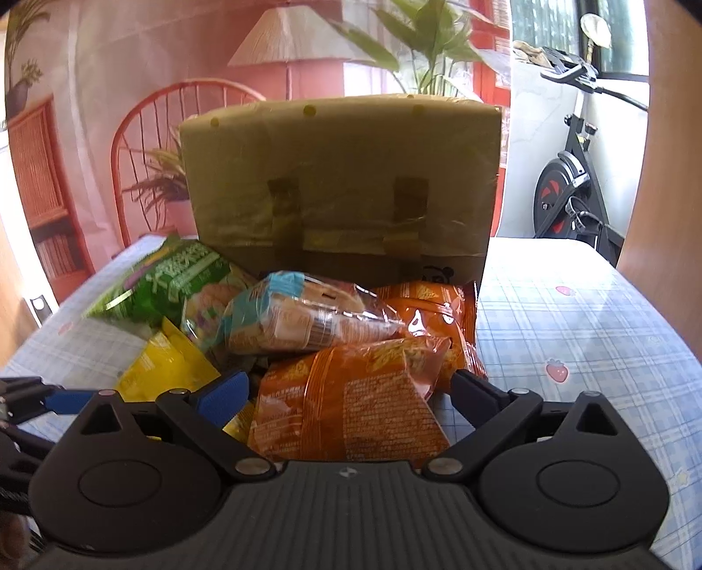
I'd like the distance from the camera to the orange bag at <347, 404>.
1. 5.8 inches
2. 12.7 inches
1.
I'd like the distance from the camera to the cardboard box at <342, 176>.
1. 16.6 inches
2. 4.0 inches
3. 6.4 inches
4. 10.3 inches
4.
I'd like the distance from the camera to the table at <571, 307>.
1. 22.9 inches
2. 13.2 inches
3. 39.5 inches
2.
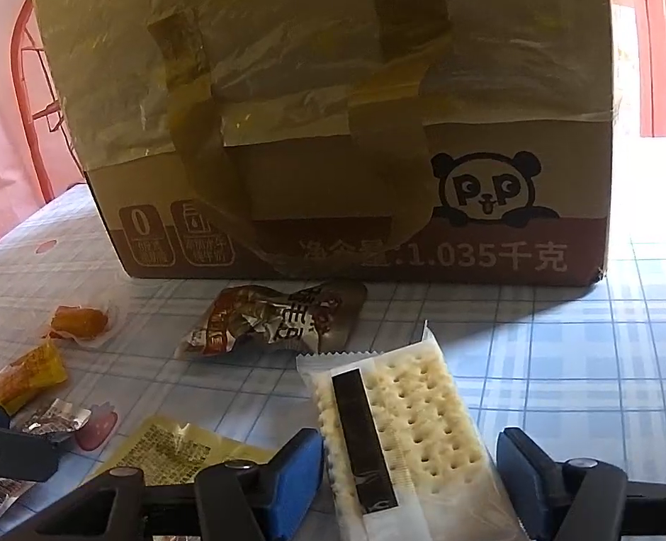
I'd like the distance from the camera to pixel <186, 263>.
1. 58.3 inches
2. 26.6 inches
3. 127.8 inches
4. 12.1 inches
4.
I'd like the distance from the camera to pixel <540, 124>.
1. 1.2 inches
2. 7.4 inches
3. 2.2 inches
4. 4.0 inches
2.
I'd like the distance from the camera to pixel <266, 481>.
1. 5.2 inches
2. 7.4 inches
3. 3.7 inches
3.
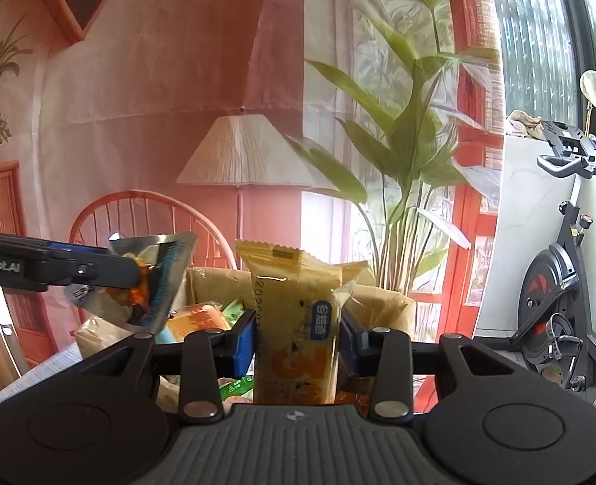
I'd like the distance from the camera to the open cardboard box at <385, 303>.
1. 9.5 inches
2. 6.7 inches
3. 4.7 inches
4. 13.6 inches
4.
I'd like the distance from the camera to pixel <460, 121>.
1. 19.7 inches
2. 9.9 inches
1.
I'd like the distance from the camera to pixel <353, 90>.
1. 33.3 inches
2. 11.4 inches
3. 19.5 inches
3.
